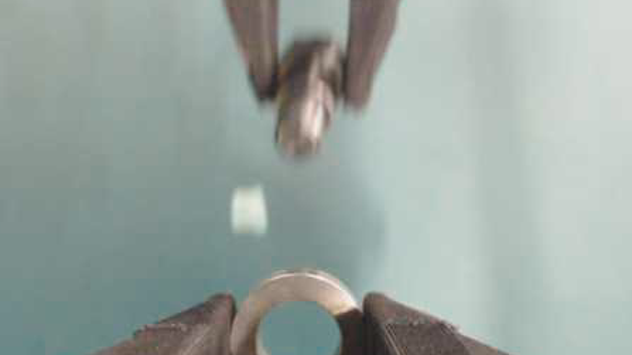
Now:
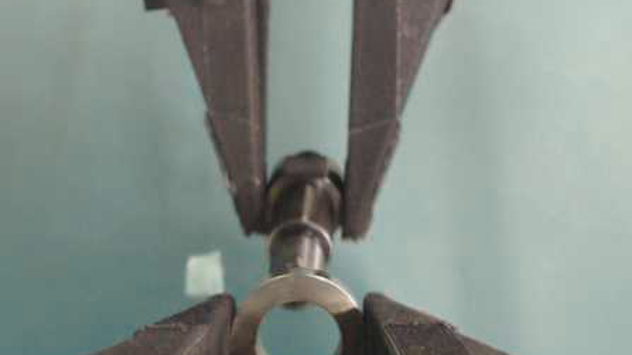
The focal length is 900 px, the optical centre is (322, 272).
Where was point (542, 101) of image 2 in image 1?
[552, 49]
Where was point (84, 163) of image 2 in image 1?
[125, 112]
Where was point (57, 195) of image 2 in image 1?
[101, 141]
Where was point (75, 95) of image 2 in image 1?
[115, 51]
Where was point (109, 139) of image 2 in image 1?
[147, 90]
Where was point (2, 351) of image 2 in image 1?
[56, 280]
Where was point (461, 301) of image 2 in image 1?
[478, 231]
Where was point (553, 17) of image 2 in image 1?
out of view
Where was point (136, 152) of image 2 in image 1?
[173, 101]
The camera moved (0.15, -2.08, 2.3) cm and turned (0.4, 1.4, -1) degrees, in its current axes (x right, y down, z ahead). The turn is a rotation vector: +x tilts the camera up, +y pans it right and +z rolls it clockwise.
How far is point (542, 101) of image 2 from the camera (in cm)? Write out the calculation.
In image 1: (552, 49)
Lens distortion: small
Corrected for the turn = (552, 49) rotated by (-0.4, -1.4, 1) degrees = (532, 61)
Shift in y = 61 - 101 = -40 px
Pixels from centre = 61 - 272 = -211 px
Depth = (focal length * move down - pixels from centre * move ahead) / shift = (900 * (-2.08) - (-211) * 2.3) / (-40) = (-1872 - (-485.3)) / (-40) = -1386.7 / (-40) = 34.7 cm
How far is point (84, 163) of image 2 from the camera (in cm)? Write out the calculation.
In image 1: (125, 112)
Lens distortion: small
Corrected for the turn = (125, 112) rotated by (-0.4, -1.4, 1) degrees = (105, 114)
Shift in y = 114 - 163 = -49 px
Pixels from centre = 114 - 272 = -158 px
Depth = (focal length * move down - pixels from centre * move ahead) / shift = (900 * (-2.08) - (-158) * 2.3) / (-49) = (-1872 - (-363.4)) / (-49) = -1508.6 / (-49) = 30.8 cm
